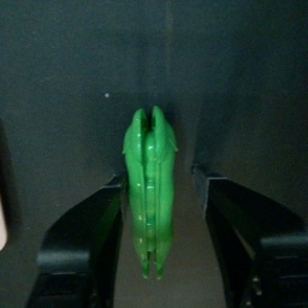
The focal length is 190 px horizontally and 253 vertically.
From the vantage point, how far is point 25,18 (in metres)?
0.12

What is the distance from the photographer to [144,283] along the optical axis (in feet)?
0.62

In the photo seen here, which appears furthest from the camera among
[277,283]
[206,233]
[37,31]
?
[206,233]

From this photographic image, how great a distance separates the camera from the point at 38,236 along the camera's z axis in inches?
6.47

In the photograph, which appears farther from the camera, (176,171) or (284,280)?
(176,171)

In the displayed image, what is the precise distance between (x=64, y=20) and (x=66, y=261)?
0.10 meters

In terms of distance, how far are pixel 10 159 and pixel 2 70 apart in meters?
0.05

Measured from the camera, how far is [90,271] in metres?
0.07

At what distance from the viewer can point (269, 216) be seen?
0.08m

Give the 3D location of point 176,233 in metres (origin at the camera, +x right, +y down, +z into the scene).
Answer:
(0.019, 0.055, 0.172)

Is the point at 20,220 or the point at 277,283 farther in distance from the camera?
the point at 20,220

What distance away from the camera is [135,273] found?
0.18 metres

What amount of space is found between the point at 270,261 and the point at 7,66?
16.6cm

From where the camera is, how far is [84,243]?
0.07 metres

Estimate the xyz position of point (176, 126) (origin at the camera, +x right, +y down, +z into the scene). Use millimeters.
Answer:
(16, -14, 140)

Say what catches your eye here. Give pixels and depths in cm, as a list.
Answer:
- green pod [150,190]: 11.6 cm

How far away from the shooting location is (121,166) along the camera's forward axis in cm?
14.7
